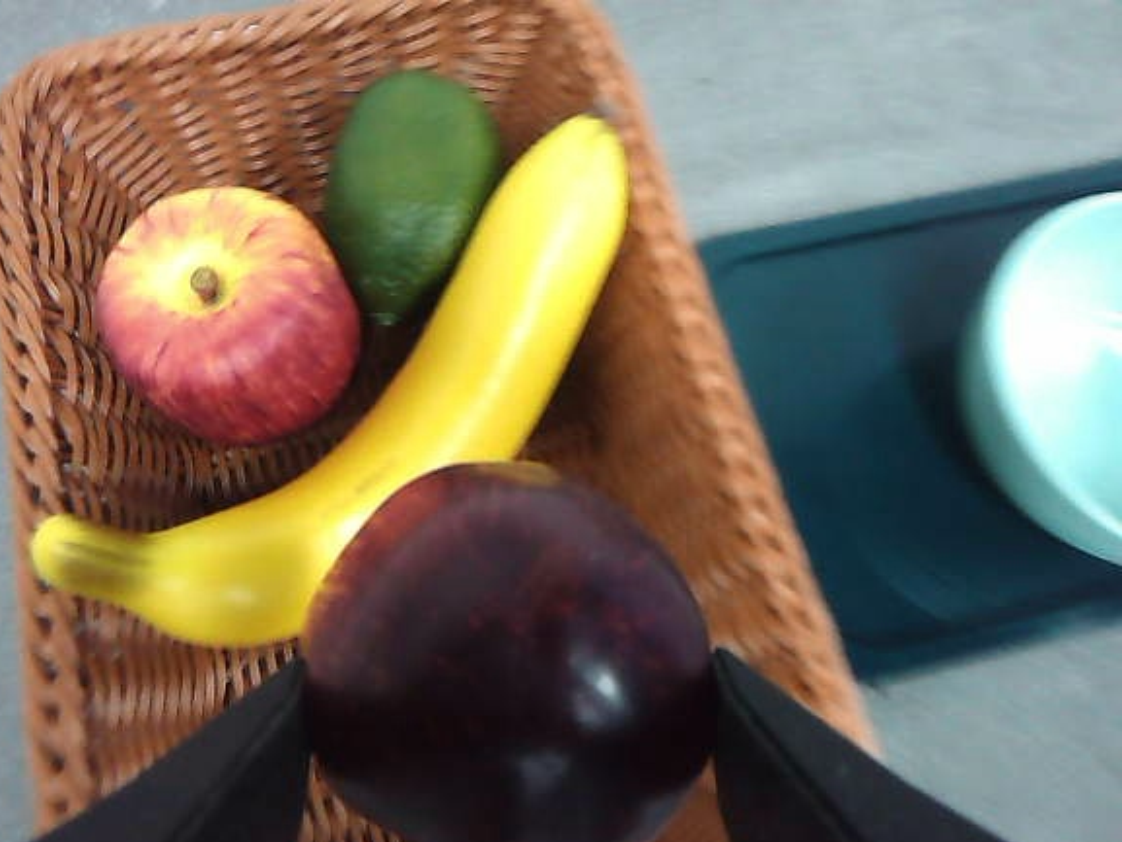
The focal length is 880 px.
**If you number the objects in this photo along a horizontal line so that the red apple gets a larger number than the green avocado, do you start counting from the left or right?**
right

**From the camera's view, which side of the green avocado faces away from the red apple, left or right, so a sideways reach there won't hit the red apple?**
right

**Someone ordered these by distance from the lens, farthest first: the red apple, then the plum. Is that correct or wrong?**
correct

